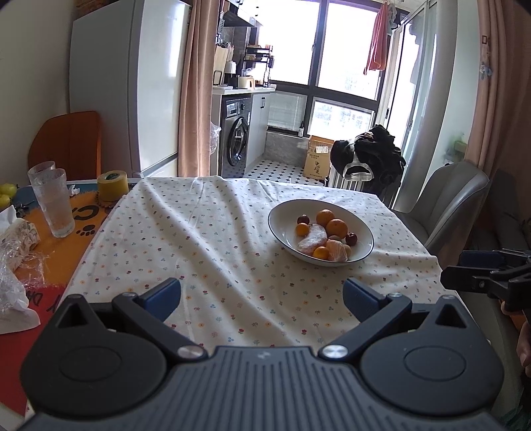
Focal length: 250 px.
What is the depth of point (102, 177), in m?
0.518
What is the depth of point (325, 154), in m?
2.545
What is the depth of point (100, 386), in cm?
3.9
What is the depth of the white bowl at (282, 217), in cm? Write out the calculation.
Physical size ≈ 20.7 cm
Edge pixels: (268, 219), (373, 247)
Size in pixels = √((373 − 268)² + (247 − 219)²) = 109 px
Distance = focal length × physical size / size in pixels = 250 × 20.7 / 109 = 47.5 cm
